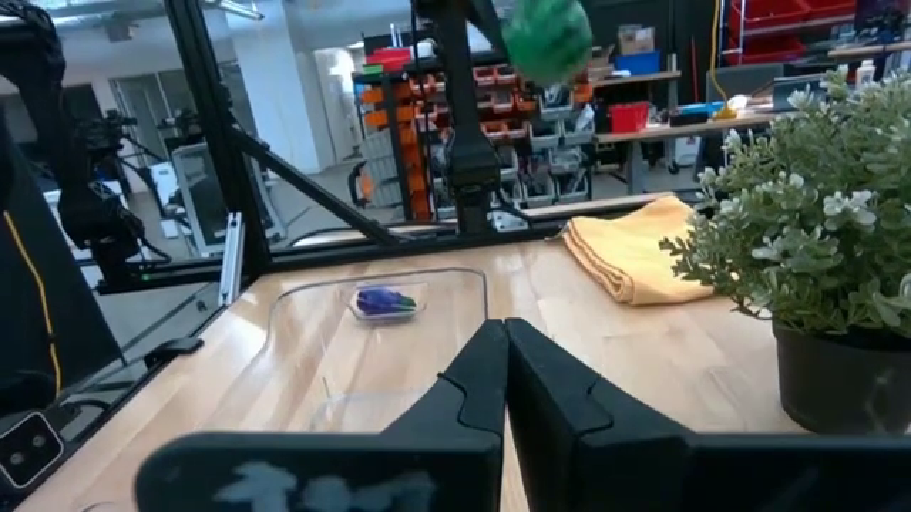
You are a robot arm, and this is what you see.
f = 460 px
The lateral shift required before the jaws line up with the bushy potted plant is 6.2 inches right.
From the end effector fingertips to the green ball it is 9.9 inches.
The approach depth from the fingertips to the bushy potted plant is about 4.7 inches.
